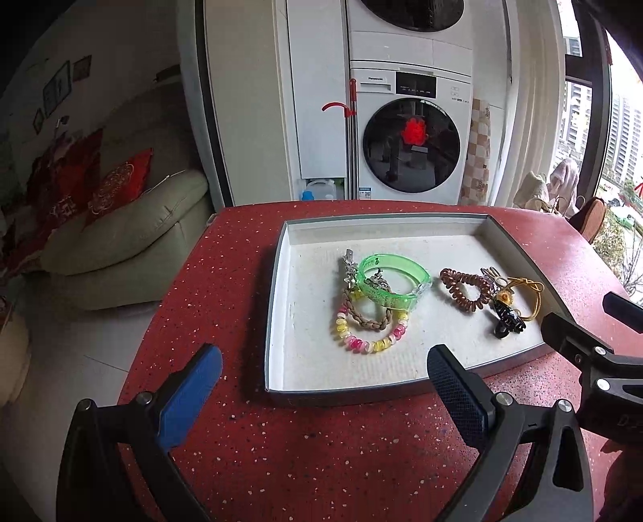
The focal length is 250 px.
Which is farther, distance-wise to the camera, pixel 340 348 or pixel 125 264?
pixel 125 264

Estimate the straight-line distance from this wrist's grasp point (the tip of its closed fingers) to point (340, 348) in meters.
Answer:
0.078

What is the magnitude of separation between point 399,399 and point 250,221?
0.335 m

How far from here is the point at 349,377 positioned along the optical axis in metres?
0.181

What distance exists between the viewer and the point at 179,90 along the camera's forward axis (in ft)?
2.951

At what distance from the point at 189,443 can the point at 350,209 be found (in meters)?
0.380

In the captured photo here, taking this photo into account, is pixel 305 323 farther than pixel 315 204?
No

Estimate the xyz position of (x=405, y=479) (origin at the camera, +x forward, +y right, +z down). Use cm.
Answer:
(11.8, 5.5, 13.9)

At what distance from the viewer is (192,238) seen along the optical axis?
2.788 ft

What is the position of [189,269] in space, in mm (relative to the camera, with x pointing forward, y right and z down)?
(302, -182, -7)

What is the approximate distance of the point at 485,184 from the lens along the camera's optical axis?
1137 millimetres

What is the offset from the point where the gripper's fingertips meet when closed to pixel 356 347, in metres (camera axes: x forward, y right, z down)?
(0.065, 0.026, 0.025)

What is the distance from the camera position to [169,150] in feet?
3.176

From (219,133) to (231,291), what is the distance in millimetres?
807

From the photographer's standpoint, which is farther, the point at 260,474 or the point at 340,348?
the point at 340,348

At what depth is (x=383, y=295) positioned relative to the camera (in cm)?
20.9

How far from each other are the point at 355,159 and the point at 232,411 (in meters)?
0.986

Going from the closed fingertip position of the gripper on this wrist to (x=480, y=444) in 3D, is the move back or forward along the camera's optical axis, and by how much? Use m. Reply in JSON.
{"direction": "back", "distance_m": 0.078}

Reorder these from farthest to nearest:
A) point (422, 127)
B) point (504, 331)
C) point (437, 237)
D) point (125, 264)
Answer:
point (422, 127) → point (125, 264) → point (437, 237) → point (504, 331)

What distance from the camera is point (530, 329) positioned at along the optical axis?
18.8cm

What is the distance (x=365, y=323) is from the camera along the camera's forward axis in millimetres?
209

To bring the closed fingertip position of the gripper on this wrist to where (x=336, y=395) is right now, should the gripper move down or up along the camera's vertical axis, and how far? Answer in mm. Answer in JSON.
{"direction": "down", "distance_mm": 43}

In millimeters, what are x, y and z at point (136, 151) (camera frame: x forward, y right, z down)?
(959, -1047, -684)

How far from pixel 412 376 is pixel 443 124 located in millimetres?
1209

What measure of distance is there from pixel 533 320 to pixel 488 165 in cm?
130.6

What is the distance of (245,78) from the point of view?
0.628m

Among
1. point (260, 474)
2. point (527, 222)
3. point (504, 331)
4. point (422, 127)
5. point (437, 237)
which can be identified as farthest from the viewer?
point (422, 127)
